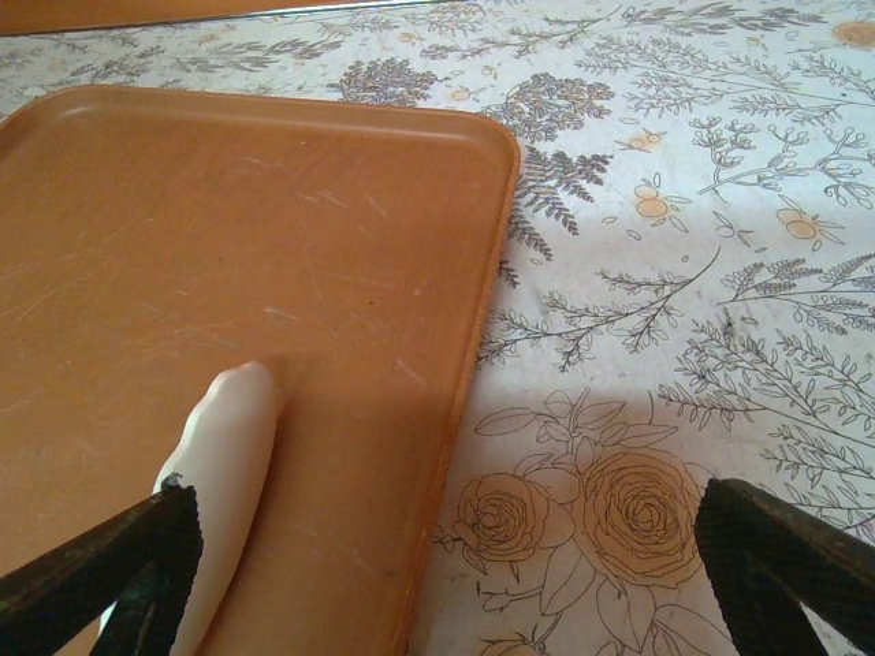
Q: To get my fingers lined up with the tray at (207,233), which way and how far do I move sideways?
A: 10.2 centimetres left
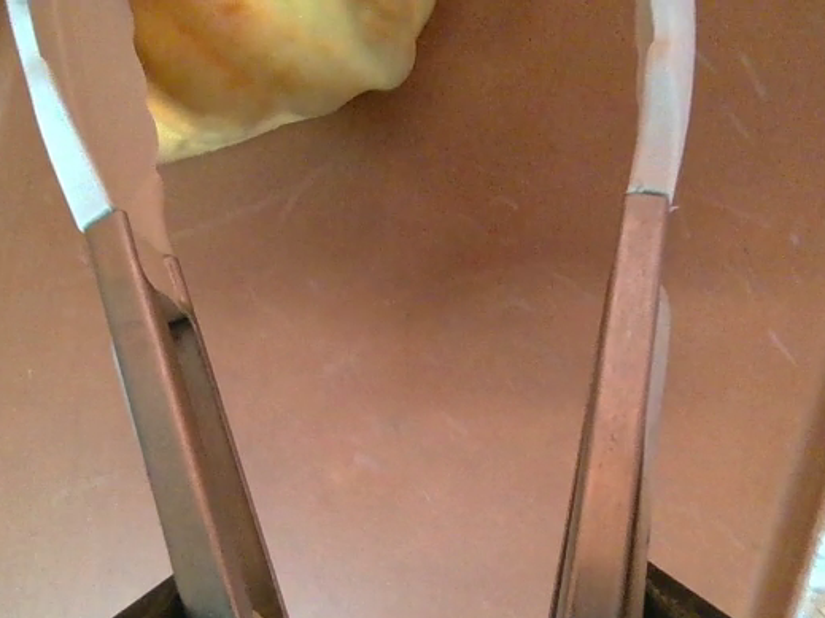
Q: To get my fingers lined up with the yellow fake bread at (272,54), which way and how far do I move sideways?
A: 3.1 centimetres left
